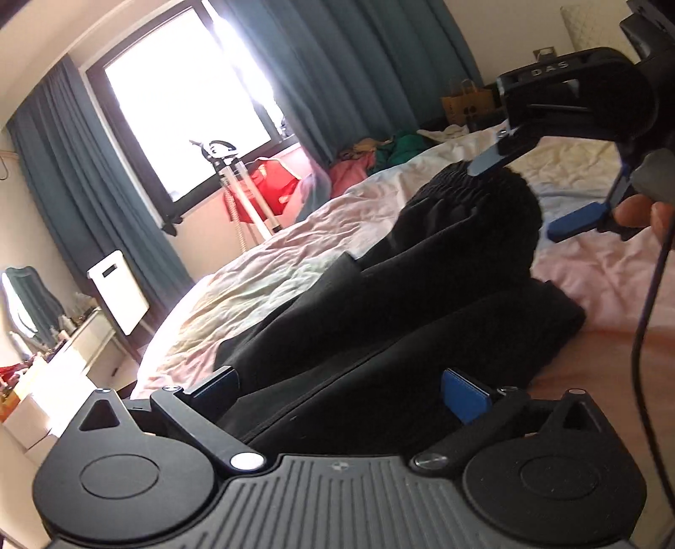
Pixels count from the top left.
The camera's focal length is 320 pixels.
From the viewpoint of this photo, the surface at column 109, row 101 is 1.39 metres away.
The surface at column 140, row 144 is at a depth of 1.62 metres.
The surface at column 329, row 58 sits 1.45 metres from the camera.
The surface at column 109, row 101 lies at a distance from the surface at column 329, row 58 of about 1.49 metres.
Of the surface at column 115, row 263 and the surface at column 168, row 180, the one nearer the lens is the surface at column 115, row 263.
